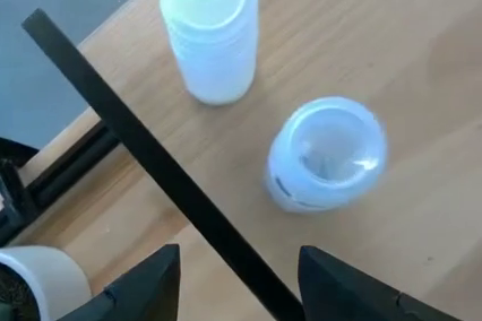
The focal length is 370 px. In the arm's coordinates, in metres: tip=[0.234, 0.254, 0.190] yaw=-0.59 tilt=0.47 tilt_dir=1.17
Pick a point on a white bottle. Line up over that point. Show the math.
White bottle: pixel (212, 19)
Spot straight below the gripper: (247, 259)
Offset right in the image ≈ -0.010 m
Offset up in the image ≈ 0.074 m
Image right, in the arm's axes = (cos(yaw), sin(yaw)) = (cos(-0.59), sin(-0.59)) = (0.831, -0.556)
Image up, in the arm's axes = (-sin(yaw), cos(yaw)) = (0.556, 0.831)
Move = offset right × image right + offset up × image up = -0.010 × (0.831, -0.556) + 0.074 × (0.556, 0.831) = (0.033, 0.067) m
New position = tip + move = (0.234, 0.254) + (0.033, 0.067) = (0.267, 0.321) m
Distance to move = √(0.033² + 0.067²) = 0.075 m
Lined up to begin with (within 0.02 m)? 0.075 ≥ 0.02, so no
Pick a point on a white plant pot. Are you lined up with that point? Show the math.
White plant pot: pixel (56, 279)
Spot straight below the gripper: (247, 259)
Offset right in the image ≈ -0.145 m
Offset up in the image ≈ -0.021 m
Image right, in the arm's axes = (cos(yaw), sin(yaw)) = (cos(-0.59), sin(-0.59)) = (0.831, -0.556)
Image up, in the arm's axes = (-sin(yaw), cos(yaw)) = (0.556, 0.831)
Move = offset right × image right + offset up × image up = -0.145 × (0.831, -0.556) + (-0.021) × (0.556, 0.831) = (-0.132, 0.063) m
New position = tip + move = (0.234, 0.254) + (-0.132, 0.063) = (0.102, 0.317) m
Distance to move = √((-0.132)² + 0.063²) = 0.146 m
Lined up (within 0.02 m)? 0.146 ≥ 0.02, so no
